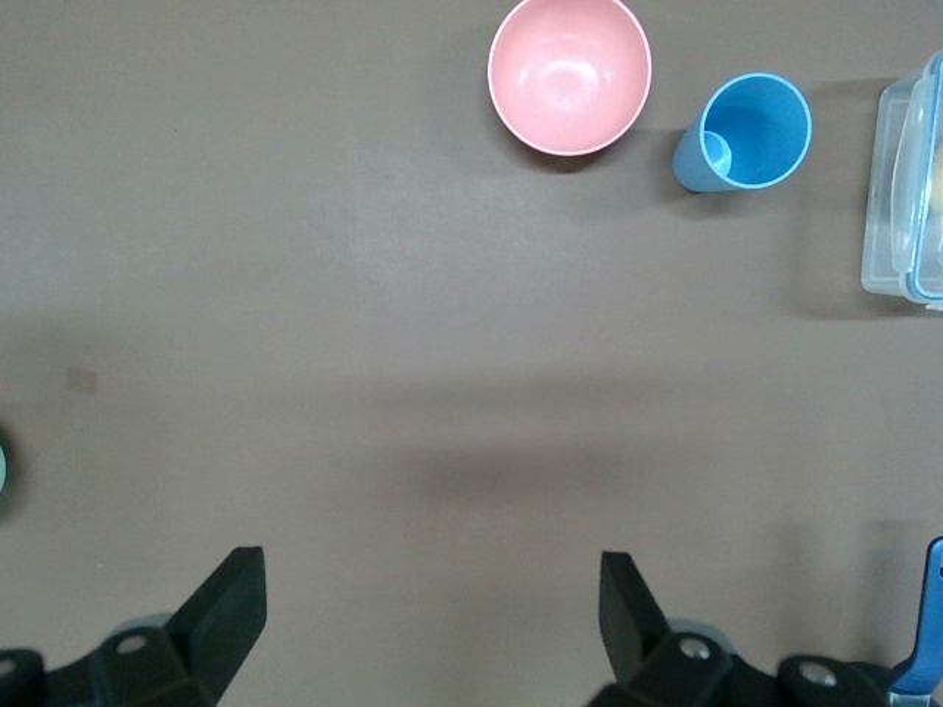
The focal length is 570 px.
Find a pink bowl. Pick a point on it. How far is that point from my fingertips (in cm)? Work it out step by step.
Where the fingertips would meet: pixel (437, 563), depth ≈ 16.4 cm
Pink bowl: pixel (570, 59), depth ≈ 50.5 cm
Ahead = object depth − fingertip depth = 50.5 − 16.4 = 34.1 cm
Right of the fingertips ≈ 9.6 cm
Down from the fingertips ≈ -32.4 cm
Distance = √(ahead² + right² + down²) = √(34.1² + 9.6² + (-32.4)²) = 48.0 cm
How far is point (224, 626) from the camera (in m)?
0.126
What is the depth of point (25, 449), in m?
0.570
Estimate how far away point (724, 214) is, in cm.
53.4
